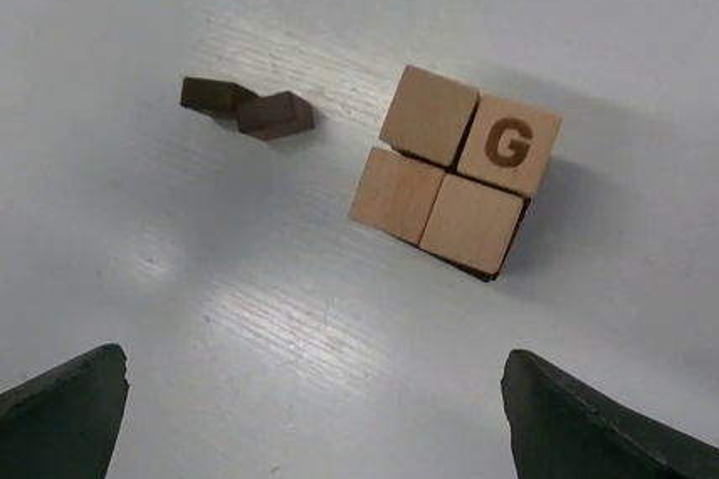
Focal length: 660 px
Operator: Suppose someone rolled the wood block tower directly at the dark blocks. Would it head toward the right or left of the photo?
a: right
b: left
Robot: b
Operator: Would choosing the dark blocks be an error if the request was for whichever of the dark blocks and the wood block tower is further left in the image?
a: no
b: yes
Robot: a
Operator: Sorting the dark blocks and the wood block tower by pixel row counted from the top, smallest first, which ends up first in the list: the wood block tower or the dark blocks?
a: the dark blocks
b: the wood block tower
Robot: a
